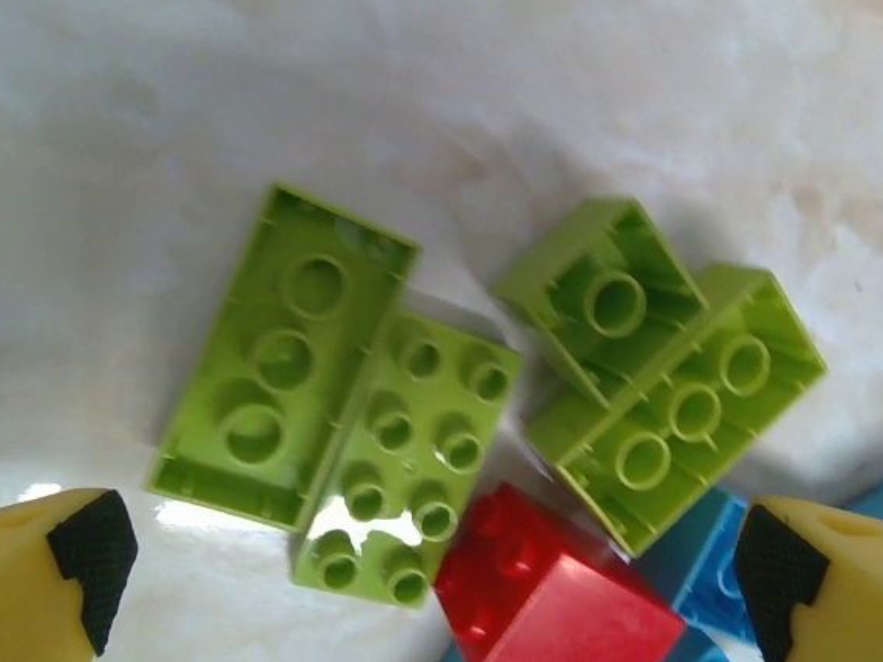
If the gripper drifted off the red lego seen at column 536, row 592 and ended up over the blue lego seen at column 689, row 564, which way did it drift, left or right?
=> right
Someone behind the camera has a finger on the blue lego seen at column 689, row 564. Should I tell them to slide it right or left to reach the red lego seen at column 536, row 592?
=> left
